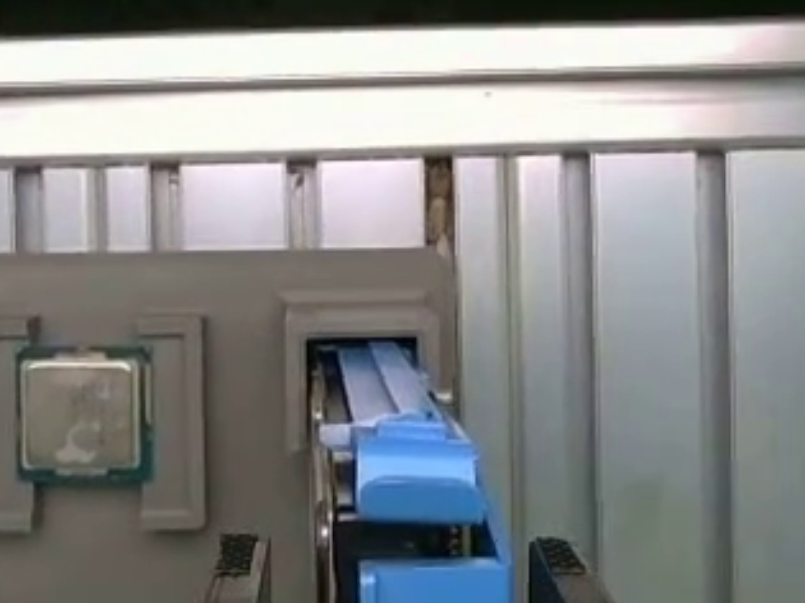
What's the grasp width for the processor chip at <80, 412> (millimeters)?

~36 millimeters

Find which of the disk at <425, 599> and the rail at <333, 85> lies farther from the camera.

the rail

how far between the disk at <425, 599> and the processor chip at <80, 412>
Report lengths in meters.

~0.160 meters

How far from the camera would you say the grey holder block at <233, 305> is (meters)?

~0.286 meters

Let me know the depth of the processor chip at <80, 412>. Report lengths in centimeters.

~27.4 centimeters

